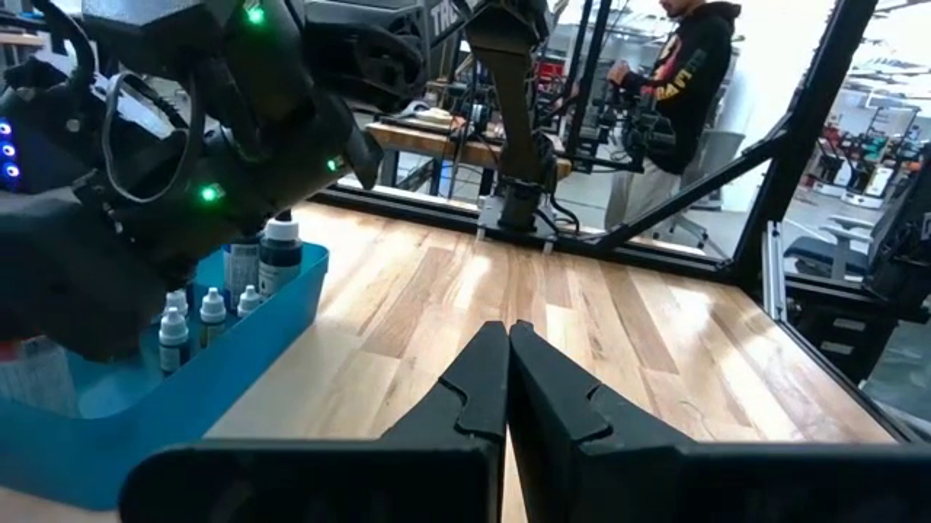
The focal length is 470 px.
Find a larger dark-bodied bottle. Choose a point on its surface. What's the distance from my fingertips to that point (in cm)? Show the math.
Where the fingertips would meet: pixel (512, 348), depth ≈ 11.0 cm
Larger dark-bodied bottle: pixel (280, 250), depth ≈ 41.2 cm
Ahead = object depth − fingertip depth = 41.2 − 11.0 = 30.2 cm
Right of the fingertips ≈ -17.6 cm
Down from the fingertips ≈ -3.2 cm
Total distance = √(ahead² + right² + down²) = √(30.2² + (-17.6)² + (-3.2)²) = 35.1 cm
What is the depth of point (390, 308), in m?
0.502
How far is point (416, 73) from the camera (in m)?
0.268
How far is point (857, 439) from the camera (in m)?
0.425
